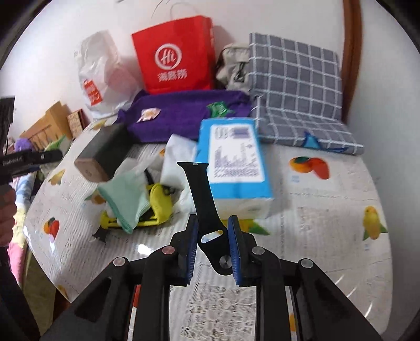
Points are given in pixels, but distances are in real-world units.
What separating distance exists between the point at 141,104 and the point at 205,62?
0.24 meters

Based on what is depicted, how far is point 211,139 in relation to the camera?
22.6 centimetres

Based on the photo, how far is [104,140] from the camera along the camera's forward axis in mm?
259

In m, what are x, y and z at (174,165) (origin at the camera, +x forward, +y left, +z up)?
(0.218, 0.053, 0.018)

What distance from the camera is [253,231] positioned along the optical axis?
195 mm

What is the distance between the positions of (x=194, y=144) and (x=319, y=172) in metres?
0.22

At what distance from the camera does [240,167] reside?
0.19 meters

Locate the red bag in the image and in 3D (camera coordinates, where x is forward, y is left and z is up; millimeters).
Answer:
(176, 54), at (354, 107, 356)

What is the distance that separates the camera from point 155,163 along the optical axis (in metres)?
0.23

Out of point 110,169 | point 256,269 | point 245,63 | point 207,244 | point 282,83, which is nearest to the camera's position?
point 256,269

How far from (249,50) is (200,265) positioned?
1.488ft

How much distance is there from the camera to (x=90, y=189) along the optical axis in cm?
26.6

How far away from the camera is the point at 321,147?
0.885 feet

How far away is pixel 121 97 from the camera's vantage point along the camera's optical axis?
426 millimetres

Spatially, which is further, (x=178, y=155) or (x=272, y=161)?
(x=272, y=161)

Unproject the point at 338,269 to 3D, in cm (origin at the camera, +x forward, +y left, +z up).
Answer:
(13.8, -16.4, -12.0)

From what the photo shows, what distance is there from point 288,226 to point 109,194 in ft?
0.76

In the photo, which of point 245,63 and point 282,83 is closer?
point 282,83
